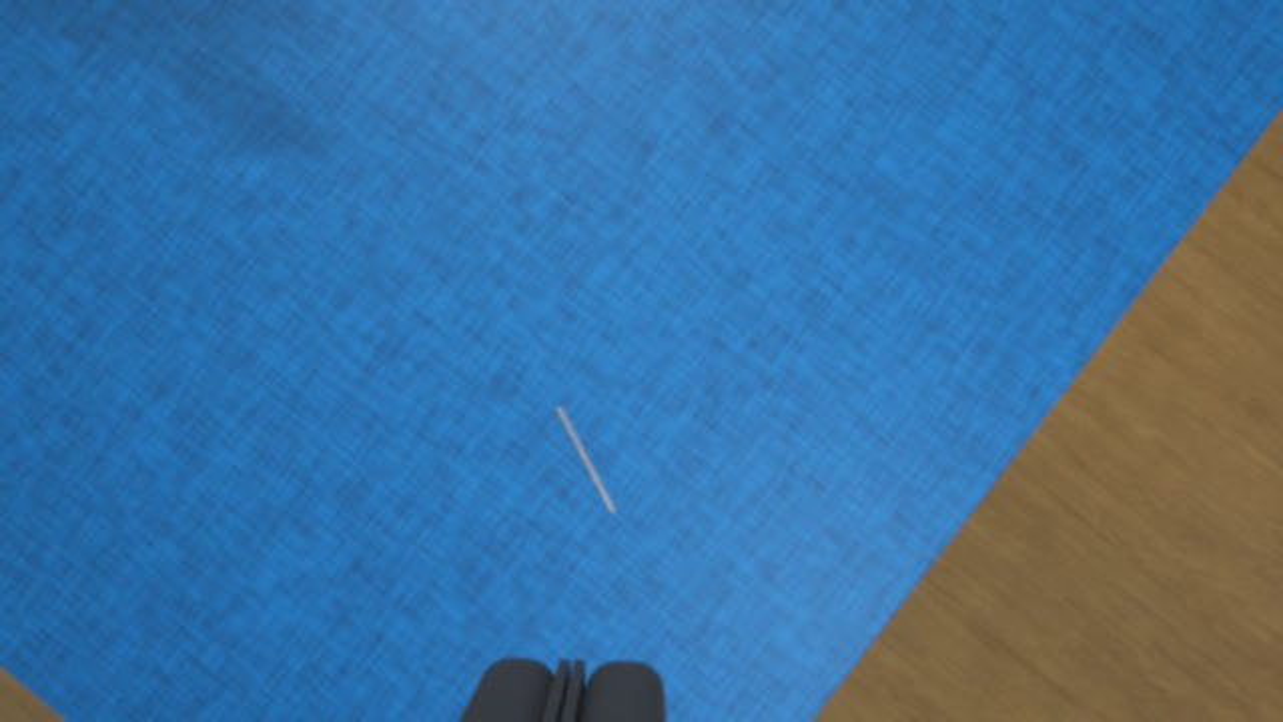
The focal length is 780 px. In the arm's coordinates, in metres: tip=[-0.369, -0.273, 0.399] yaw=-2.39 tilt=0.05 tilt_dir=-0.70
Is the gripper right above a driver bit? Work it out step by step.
Driver bit: pixel (586, 458)
Going straight down, the gripper lands at: (624, 482)
Error right in the image ≈ -0.020 m
Error up in the image ≈ 0.013 m
Image right, in the arm's axes = (cos(yaw), sin(yaw)) = (cos(-2.39), sin(-2.39)) = (-0.731, -0.683)
Image up, in the arm's axes = (-sin(yaw), cos(yaw)) = (0.683, -0.731)
Move = error right * image right + error up * image up = -0.020 * (-0.731, -0.683) + 0.013 * (0.683, -0.731) = (0.023, 0.004) m
Goal = tip + move = (-0.369, -0.273) + (0.023, 0.004) = (-0.346, -0.269) m
Length of the move = sqrt(0.023^2 + 0.004^2) = 0.023 m
Lined up (within 0.02 m)? 0.023 >= 0.02, so no
